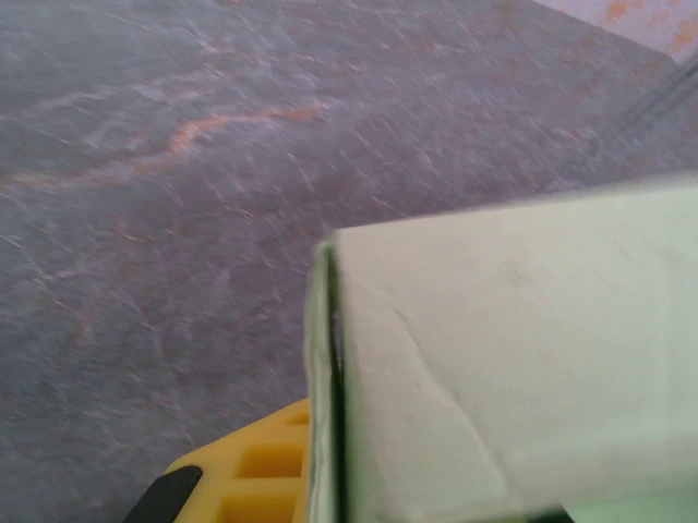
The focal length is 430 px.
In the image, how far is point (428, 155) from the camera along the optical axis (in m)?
0.237

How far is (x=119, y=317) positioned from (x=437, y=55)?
0.908ft

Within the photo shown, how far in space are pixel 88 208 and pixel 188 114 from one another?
0.205 feet

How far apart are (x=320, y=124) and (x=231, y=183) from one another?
0.064 metres

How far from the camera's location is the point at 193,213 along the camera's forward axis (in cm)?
15.9

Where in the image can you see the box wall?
(513, 361)

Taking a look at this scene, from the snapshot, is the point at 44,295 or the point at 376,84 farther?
the point at 376,84

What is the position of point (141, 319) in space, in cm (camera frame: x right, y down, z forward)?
(-6.2, 1.8, 13.2)

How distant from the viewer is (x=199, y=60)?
0.663ft

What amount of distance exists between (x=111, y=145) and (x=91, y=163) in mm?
12

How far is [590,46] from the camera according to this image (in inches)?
18.39

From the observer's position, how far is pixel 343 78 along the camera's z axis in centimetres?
24.2

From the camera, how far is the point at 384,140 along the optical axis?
0.228m

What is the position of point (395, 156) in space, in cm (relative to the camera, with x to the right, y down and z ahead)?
(2.7, -5.6, 22.5)

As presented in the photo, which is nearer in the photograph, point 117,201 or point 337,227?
point 117,201

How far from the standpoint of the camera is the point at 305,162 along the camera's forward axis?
19.6 cm

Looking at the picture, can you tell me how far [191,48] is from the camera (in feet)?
0.671

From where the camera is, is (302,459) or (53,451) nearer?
(302,459)
